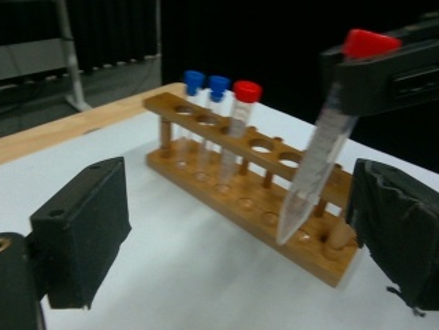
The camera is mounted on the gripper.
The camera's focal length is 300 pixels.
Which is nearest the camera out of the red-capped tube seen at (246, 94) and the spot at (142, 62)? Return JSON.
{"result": "red-capped tube seen at (246, 94)"}

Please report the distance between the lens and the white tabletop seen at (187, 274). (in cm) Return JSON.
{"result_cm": 24.7}

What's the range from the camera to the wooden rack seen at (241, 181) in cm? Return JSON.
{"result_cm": 32.9}

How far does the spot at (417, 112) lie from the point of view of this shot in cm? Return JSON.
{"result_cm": 78.4}

